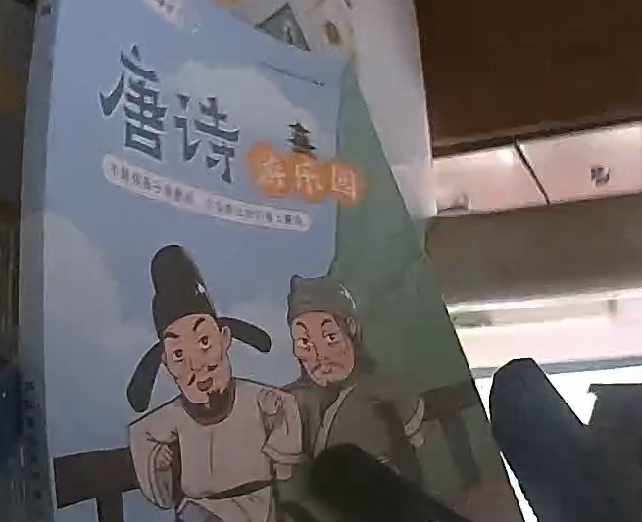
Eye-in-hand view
### In terms of distance from the camera, does the spot at pixel 241,326 exceed the spot at pixel 445,23?
No.

### Any idea how far the spot at pixel 445,23 is from the spot at pixel 388,446? Tell me briefly.
roughly 42.9 centimeters

### Compared with the spot at pixel 213,336, is the spot at pixel 334,109 closer to the camera?
No.

### From the camera, how far is the spot at pixel 388,446? Tell me briefly.
About 18.8 centimeters from the camera.

